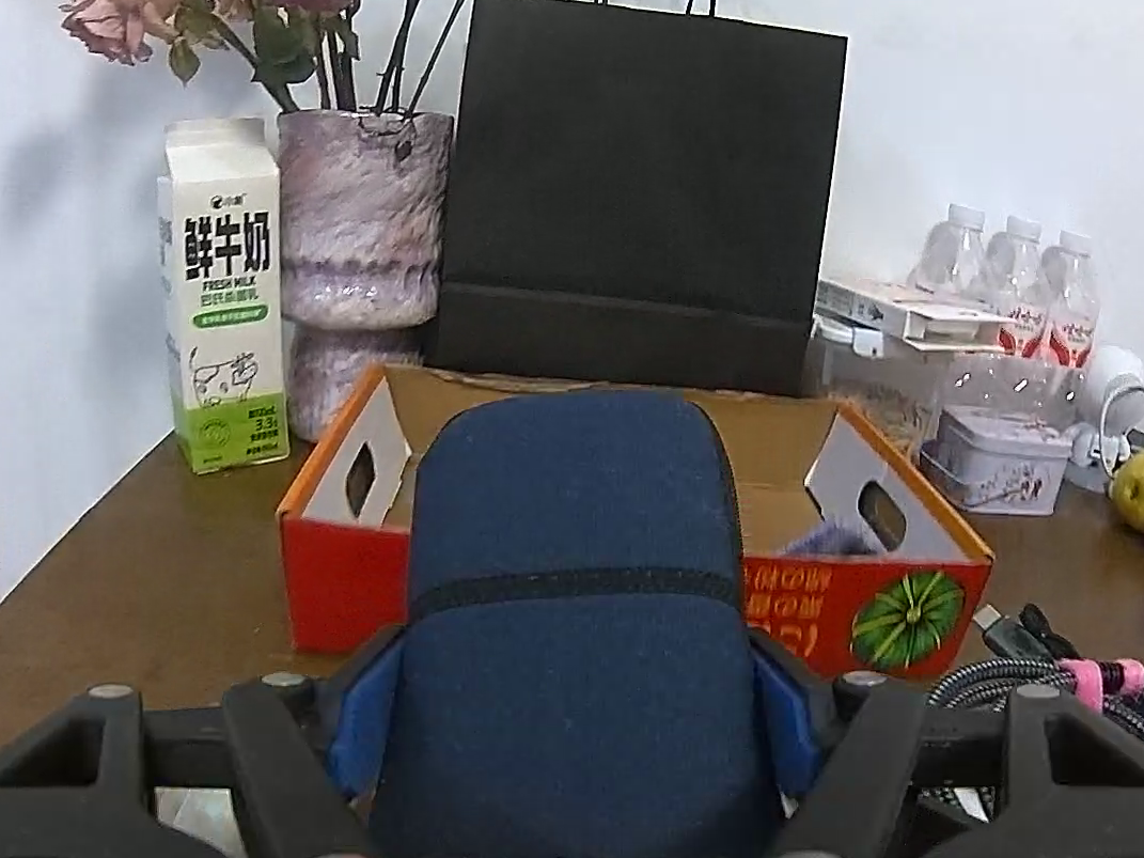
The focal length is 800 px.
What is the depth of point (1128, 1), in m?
0.528
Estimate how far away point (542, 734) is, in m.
0.123
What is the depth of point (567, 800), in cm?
11.3
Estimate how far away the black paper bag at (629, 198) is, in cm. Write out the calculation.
Physical size ≈ 24.6 cm
Endpoints: (451, 175), (824, 224)
Size in pixels = √((824 − 451)² + (224 − 175)²) = 376 px
Distance from the camera = focal length × physical size / size in pixels = 800 × 24.6 / 376 = 52.3 cm
